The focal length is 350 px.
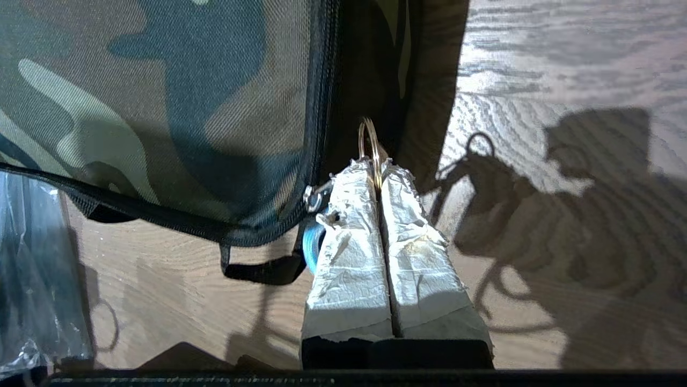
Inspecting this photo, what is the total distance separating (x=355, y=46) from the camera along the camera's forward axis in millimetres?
158

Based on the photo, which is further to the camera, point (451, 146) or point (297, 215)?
point (451, 146)

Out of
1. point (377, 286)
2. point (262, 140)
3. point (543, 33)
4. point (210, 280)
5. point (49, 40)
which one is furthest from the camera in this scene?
point (210, 280)

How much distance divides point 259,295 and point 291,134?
290 mm

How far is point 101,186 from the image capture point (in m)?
0.213

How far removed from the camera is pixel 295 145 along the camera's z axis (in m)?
0.154

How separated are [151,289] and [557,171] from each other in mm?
507

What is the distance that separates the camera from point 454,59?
0.271 m

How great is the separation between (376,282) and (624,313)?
267 millimetres

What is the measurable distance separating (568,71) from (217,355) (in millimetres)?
481

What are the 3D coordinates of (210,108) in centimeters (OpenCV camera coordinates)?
(-6.5, -4.2, 16.5)

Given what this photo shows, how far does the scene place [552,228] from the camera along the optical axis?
0.261 meters

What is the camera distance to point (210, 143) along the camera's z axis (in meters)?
0.171

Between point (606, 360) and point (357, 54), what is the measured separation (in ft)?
0.942

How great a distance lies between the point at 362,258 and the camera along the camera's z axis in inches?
3.34

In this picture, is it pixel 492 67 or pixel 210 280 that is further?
pixel 210 280

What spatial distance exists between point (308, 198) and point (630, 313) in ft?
0.835

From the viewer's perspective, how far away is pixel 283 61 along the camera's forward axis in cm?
14.5

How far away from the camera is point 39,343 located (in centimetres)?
55.0

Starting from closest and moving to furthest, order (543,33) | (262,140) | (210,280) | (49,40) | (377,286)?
(377,286) → (262,140) → (49,40) → (543,33) → (210,280)

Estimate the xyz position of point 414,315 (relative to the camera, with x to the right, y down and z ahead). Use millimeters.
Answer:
(15, 26, 75)

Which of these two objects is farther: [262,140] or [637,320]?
[637,320]

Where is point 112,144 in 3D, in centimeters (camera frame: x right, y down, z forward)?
(-13.4, -2.9, 19.8)
